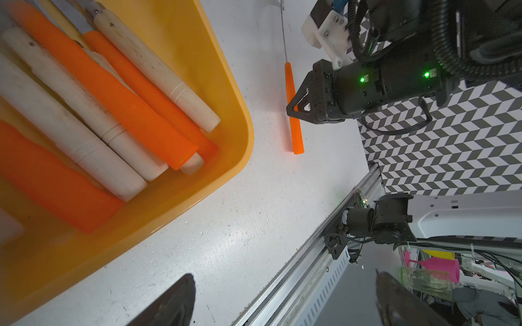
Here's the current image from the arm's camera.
[request] Does the orange-handled sickle at (98, 43) lie on the left-hand or right-hand side of the gripper?
1: left
2: right
[reply] 1
[request] Along the approach direction, how far is the orange handle at (138, 118) past the fingertips?
1: 9 centimeters
2: 5 centimeters
3: 3 centimeters
4: 1 centimeter
[reply] 1
[request] Horizontal alignment with the orange handle at (138, 118) requires moving which way, left or right?
1: left
2: right
[reply] 1
[request] Relative to the claw's center line in the wrist camera, how far up or down is the orange-handled sickle at (98, 43)?
1: 11 centimeters down
2: 11 centimeters up
[reply] 2
[request] how far the yellow tray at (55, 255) from gripper fingers
1: 17 centimeters
2: 10 centimeters
[reply] 1
